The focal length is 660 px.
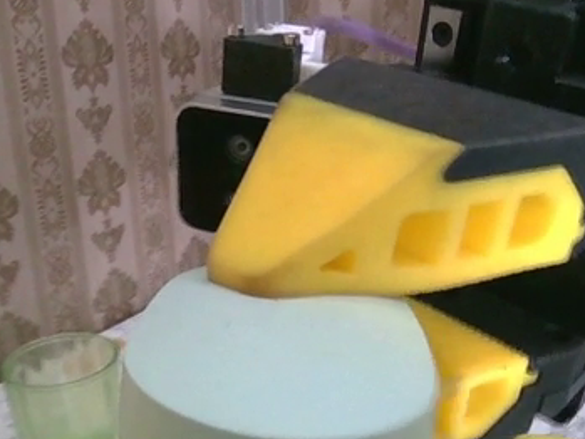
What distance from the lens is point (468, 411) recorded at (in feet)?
0.407

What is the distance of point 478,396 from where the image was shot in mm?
124

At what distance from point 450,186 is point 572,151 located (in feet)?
0.080

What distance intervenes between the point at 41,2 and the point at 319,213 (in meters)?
0.615

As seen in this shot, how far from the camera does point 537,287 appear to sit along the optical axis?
147 mm

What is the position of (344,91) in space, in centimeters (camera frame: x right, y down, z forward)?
(0.9, -2.2, 11.3)

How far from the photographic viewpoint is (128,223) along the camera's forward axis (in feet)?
2.469

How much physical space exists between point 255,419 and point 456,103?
0.211 ft

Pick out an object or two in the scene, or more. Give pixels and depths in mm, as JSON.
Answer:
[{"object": "case", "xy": [277, 428], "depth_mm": 76}]

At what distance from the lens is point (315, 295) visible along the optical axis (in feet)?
0.323

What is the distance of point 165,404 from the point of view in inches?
3.11

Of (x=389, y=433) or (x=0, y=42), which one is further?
(x=0, y=42)

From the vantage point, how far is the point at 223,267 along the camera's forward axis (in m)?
0.099

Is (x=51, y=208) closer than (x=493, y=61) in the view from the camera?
No

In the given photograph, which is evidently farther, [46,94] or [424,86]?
[46,94]

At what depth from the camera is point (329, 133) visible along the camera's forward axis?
0.337ft

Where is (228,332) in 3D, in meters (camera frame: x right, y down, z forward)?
(-0.009, 0.016, 0.090)

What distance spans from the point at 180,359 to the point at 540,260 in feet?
0.212
